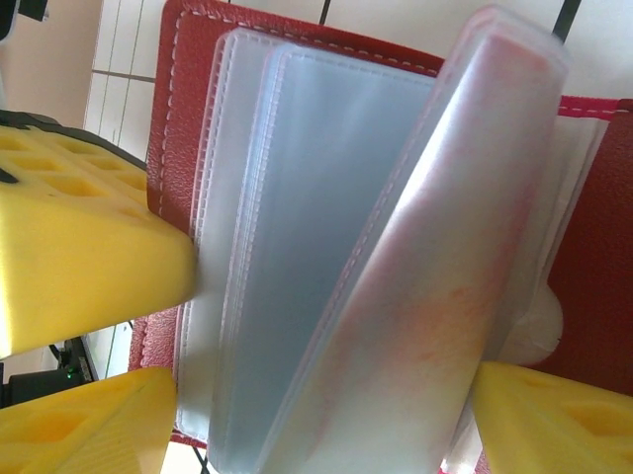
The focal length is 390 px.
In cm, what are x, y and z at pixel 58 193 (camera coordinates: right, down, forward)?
(-5.0, -0.9, 7.6)

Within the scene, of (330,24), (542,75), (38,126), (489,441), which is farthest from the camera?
(330,24)

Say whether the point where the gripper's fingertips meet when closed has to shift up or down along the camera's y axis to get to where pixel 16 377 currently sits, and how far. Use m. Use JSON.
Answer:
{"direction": "down", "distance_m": 0.106}

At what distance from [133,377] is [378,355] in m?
0.052

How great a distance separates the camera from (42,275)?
0.071 metres

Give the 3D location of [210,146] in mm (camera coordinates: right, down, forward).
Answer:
(-21, -19, 78)

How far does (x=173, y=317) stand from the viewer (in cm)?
9.0

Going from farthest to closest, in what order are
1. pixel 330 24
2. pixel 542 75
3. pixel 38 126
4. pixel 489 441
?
pixel 330 24
pixel 38 126
pixel 489 441
pixel 542 75

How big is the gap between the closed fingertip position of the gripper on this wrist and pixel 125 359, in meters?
0.301

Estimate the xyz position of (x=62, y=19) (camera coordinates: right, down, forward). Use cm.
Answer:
(-35.0, -30.7, 53.5)

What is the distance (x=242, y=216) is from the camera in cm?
8.0

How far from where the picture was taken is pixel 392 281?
0.072 meters

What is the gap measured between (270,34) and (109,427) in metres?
0.077

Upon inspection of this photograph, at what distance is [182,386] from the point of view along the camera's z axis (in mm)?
93

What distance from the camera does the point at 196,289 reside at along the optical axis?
0.087 meters

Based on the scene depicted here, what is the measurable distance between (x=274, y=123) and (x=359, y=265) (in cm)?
3.1

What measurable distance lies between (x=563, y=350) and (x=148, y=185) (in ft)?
0.322

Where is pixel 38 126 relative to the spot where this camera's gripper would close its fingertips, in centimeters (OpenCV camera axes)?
(-8.1, -6.7, 1.6)

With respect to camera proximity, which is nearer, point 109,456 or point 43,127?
point 109,456

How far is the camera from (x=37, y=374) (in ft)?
1.333

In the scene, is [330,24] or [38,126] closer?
[38,126]

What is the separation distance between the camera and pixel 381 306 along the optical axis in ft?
0.242

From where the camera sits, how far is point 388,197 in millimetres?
71

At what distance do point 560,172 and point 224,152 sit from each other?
0.070 metres

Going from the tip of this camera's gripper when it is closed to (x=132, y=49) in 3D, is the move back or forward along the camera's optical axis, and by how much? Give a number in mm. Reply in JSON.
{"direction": "forward", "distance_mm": 295}

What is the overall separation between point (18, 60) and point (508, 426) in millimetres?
690
